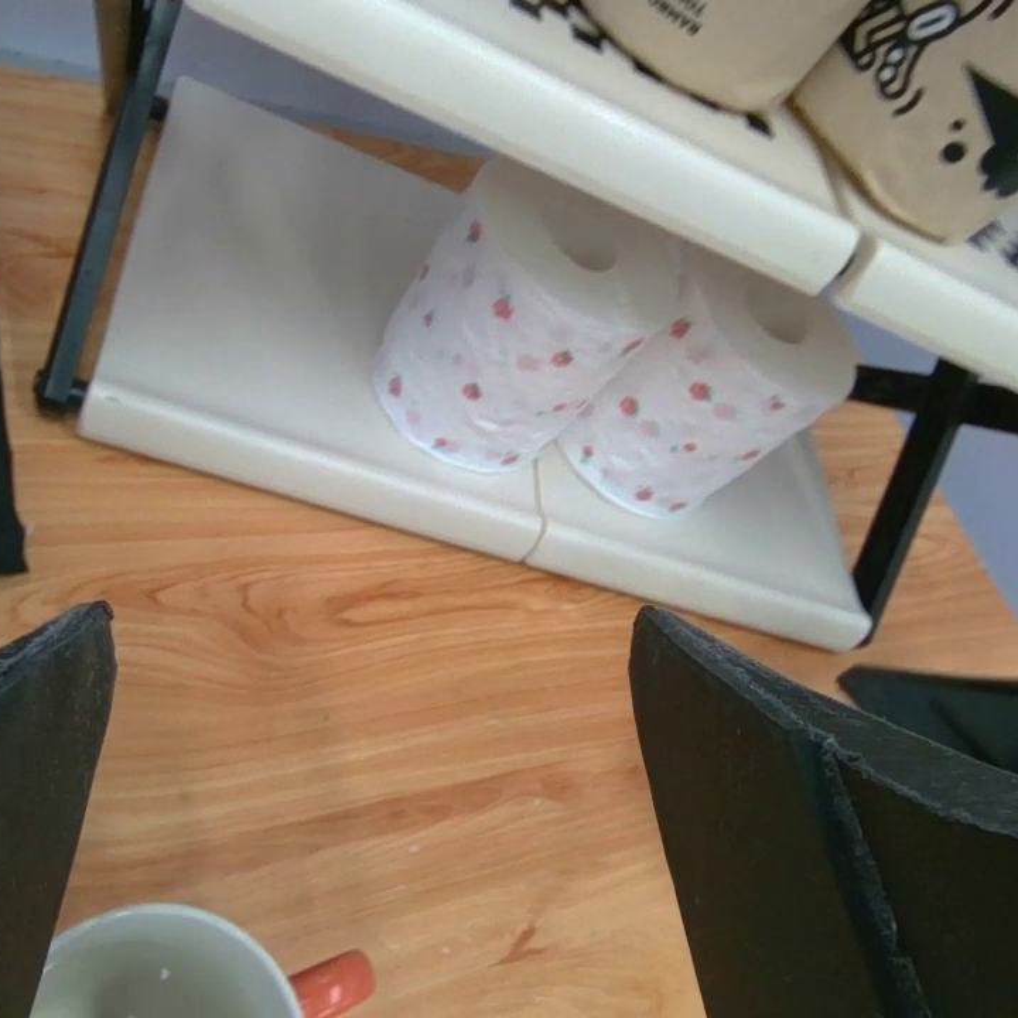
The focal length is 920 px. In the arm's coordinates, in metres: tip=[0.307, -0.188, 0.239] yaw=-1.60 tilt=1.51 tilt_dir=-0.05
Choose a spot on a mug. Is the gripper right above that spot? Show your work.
Mug: pixel (159, 959)
Where the gripper would land: (105, 918)
Gap right in the picture ≈ 0.006 m
Gap up in the picture ≈ -0.023 m
Picture right, in the arm's axes = (cos(yaw), sin(yaw)) = (cos(-1.60), sin(-1.60)) = (-0.029, -1.000)
Picture up, in the arm's axes = (-sin(yaw), cos(yaw)) = (1.000, -0.029)
Move = gap right × picture right + gap up × picture up = 0.006 × (-0.029, -1.000) + (-0.023) × (1.000, -0.029) = (-0.023, -0.005) m
New position = tip + move = (0.307, -0.188) + (-0.023, -0.005) = (0.284, -0.193) m
Length of the move = √((-0.023)² + (-0.005)²) = 0.024 m
Lined up (within 0.02 m)? 0.024 ≥ 0.02, so no
